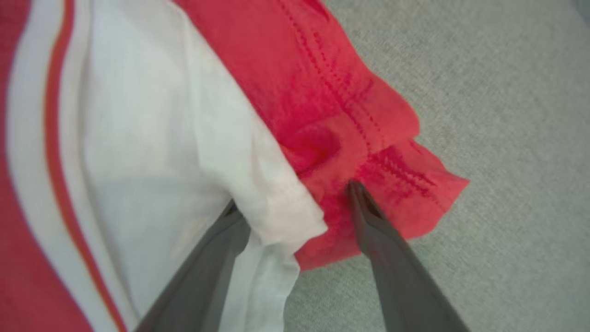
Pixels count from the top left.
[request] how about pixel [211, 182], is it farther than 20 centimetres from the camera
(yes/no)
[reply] no
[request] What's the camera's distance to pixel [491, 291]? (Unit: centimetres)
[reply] 12.6
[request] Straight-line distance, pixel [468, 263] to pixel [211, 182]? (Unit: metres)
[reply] 0.138
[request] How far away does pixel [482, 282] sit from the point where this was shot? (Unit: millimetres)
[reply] 123
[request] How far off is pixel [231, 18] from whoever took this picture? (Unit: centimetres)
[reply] 8.2
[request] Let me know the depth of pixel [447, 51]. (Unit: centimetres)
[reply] 10.0
